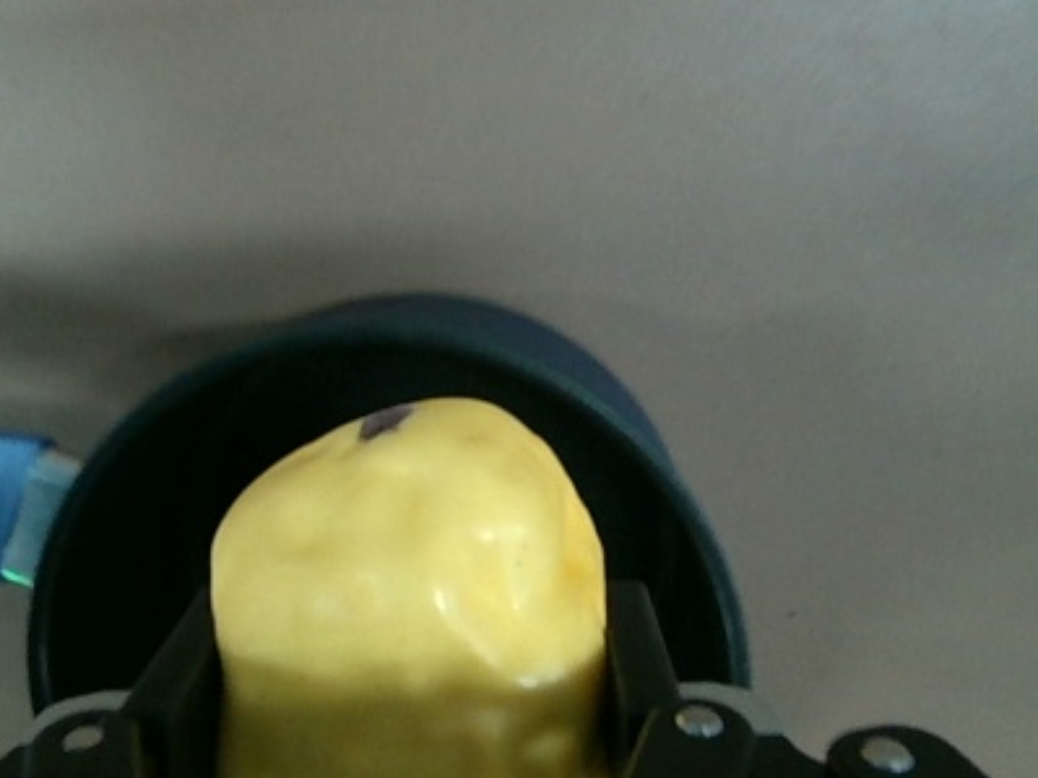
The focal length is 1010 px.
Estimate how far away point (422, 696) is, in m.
0.123
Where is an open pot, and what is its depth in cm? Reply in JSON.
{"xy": [651, 467], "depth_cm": 21.4}
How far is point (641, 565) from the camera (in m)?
0.277
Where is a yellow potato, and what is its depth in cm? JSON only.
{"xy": [404, 638], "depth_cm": 12.3}
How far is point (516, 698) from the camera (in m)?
0.123
